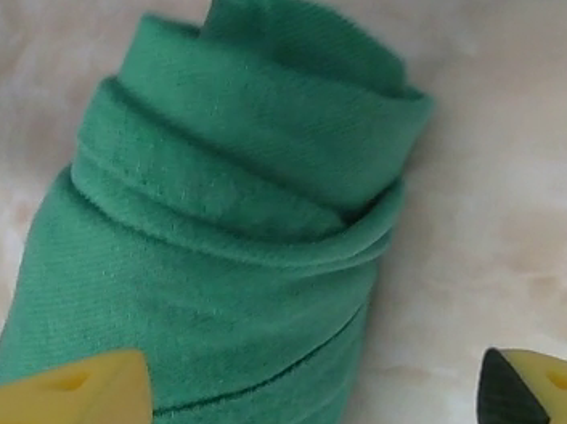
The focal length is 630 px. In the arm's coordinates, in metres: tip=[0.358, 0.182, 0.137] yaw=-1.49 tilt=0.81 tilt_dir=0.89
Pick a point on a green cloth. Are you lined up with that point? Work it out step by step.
Green cloth: at (212, 230)
Going straight down, the gripper lands at: (562, 281)
Offset right in the picture ≈ -0.055 m
Offset up in the picture ≈ 0.018 m
Picture right, in the arm's axes = (cos(yaw), sin(yaw)) = (cos(-1.49), sin(-1.49)) = (0.081, -0.997)
Picture up, in the arm's axes = (-sin(yaw), cos(yaw)) = (0.997, 0.081)
Move = offset right × picture right + offset up × picture up = -0.055 × (0.081, -0.997) + 0.018 × (0.997, 0.081) = (0.013, 0.056) m
Target = tip + move = (0.358, 0.182) + (0.013, 0.056) = (0.371, 0.238) m
Distance to move = √(0.013² + 0.056²) = 0.057 m
Lined up (within 0.02 m)? 0.057 ≥ 0.02, so no
